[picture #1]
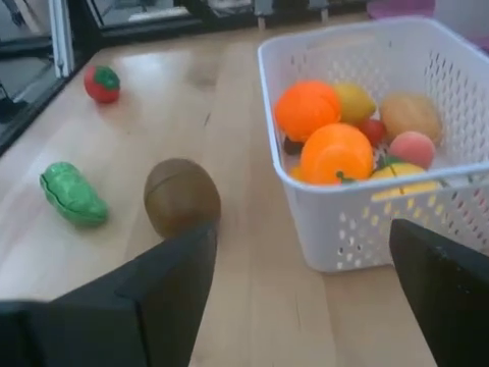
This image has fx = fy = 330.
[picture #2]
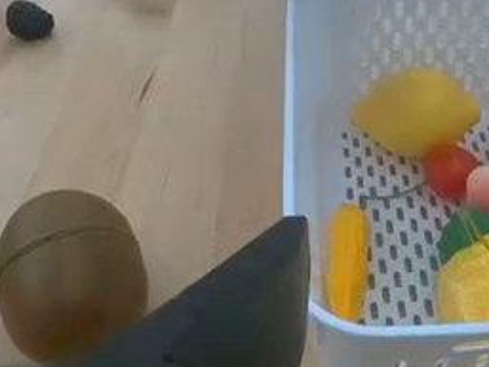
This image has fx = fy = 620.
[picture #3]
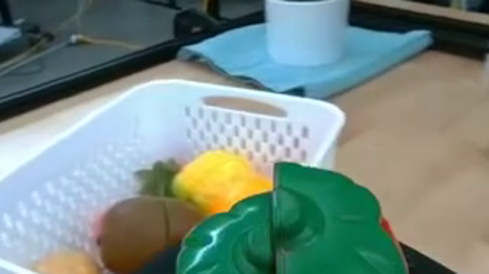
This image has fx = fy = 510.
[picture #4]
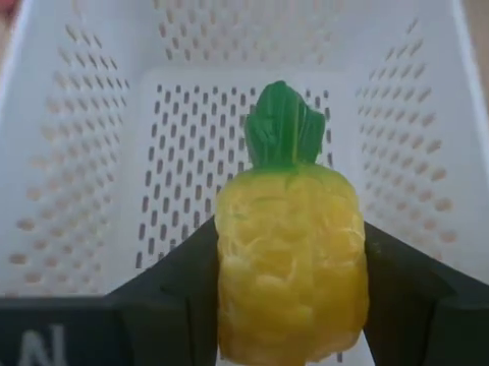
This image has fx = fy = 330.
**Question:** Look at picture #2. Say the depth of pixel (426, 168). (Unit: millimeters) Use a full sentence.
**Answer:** The range from the camera to pixel (426, 168) is 283 millimeters.

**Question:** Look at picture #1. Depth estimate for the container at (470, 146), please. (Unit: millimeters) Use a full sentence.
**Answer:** The distance from the camera to the container at (470, 146) comes out to 237 millimeters.

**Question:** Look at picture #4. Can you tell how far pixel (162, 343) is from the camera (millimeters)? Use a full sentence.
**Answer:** The distance from the camera to pixel (162, 343) is 54 millimeters.

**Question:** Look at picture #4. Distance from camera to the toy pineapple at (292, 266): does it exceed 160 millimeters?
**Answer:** No

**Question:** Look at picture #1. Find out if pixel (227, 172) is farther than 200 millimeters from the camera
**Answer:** Yes

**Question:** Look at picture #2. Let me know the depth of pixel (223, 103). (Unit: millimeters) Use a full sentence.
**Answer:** The distance between the lens and pixel (223, 103) is 358 millimeters.

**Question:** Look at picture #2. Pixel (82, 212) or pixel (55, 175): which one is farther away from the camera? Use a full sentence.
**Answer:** Between pixel (82, 212) and pixel (55, 175), the one lying at greater depth is pixel (55, 175).

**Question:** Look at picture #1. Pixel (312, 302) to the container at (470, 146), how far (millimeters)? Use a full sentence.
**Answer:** The container at (470, 146) lies at a distance from pixel (312, 302) of about 172 millimeters.

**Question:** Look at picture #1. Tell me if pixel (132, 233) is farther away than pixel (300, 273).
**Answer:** Yes

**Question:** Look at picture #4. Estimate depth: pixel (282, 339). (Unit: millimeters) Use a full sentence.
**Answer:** The distance between the lens and pixel (282, 339) is 78 millimeters.

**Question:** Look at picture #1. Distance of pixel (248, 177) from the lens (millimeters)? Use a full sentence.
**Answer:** Judging by eye, pixel (248, 177) is 292 millimeters from the camera.

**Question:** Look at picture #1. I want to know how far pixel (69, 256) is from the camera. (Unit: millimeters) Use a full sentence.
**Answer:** The scene depth at pixel (69, 256) is 262 millimeters.

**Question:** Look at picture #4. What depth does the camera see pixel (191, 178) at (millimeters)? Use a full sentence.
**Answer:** In camera coordinates, pixel (191, 178) has a depth of 183 millimeters.

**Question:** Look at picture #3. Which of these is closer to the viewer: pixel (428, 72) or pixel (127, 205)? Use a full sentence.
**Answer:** Between pixel (428, 72) and pixel (127, 205), the one more in the foreground is pixel (127, 205).

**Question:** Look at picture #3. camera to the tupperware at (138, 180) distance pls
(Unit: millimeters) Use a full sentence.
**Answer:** The tupperware at (138, 180) has a depth from the camera of 349 millimeters.

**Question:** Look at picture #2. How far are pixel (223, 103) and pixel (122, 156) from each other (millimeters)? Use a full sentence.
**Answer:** Pixel (223, 103) and pixel (122, 156) sit about 64 millimeters from each other.

